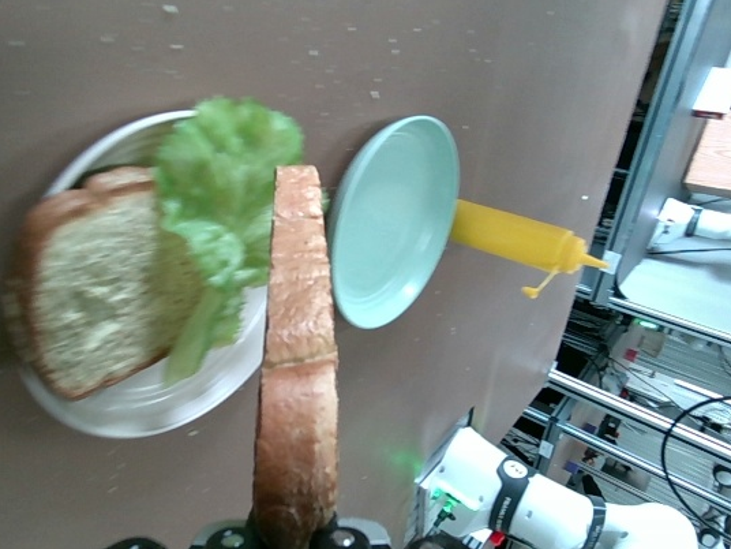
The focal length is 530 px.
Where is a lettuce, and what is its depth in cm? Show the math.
Pixel: (217, 197)
Opposite edges: (166, 384), (243, 98)
Size in pixels = √((243 − 166)² + (384 − 98)²) = 296 px
True size ≈ 17.1 cm
Distance = focal length × true size ÷ size in pixels = 530 × 17.1 ÷ 296 = 30.6 cm
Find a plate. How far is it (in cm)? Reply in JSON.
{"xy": [122, 407], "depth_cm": 32.1}
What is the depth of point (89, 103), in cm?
26.0
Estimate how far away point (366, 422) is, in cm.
65.4
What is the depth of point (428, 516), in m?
0.965
